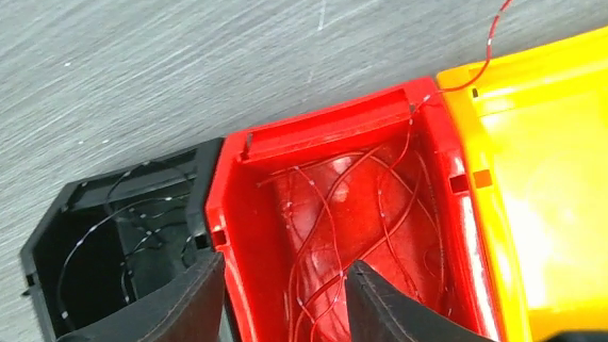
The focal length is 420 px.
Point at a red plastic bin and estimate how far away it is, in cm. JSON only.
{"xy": [266, 210], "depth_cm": 25.3}
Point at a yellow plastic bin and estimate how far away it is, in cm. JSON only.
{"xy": [543, 120], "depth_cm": 23.1}
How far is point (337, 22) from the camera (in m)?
0.255
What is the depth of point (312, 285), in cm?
26.7
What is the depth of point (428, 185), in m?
0.243
